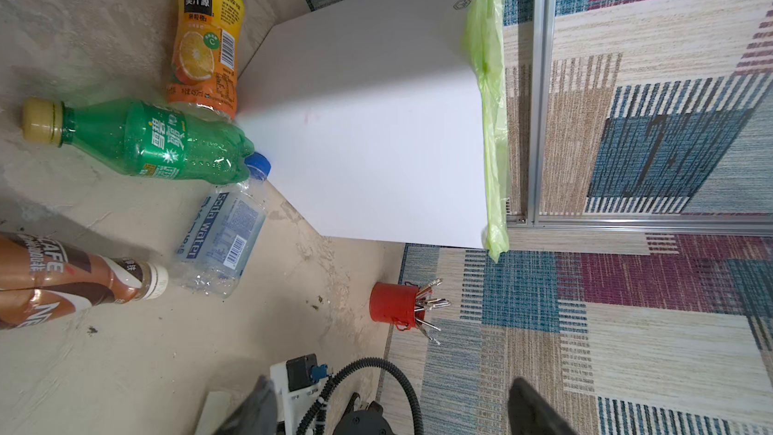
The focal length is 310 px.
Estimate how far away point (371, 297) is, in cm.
76.4
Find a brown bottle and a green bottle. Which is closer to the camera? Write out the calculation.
Brown bottle: at (35, 280), depth ≈ 19.6 cm
Green bottle: at (146, 139), depth ≈ 25.3 cm
Depths: 19.6 < 25.3
Closer to the camera: brown bottle
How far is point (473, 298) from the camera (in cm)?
89.4
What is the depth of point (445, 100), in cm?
26.0
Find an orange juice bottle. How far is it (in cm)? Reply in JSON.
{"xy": [201, 88], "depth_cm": 30.0}
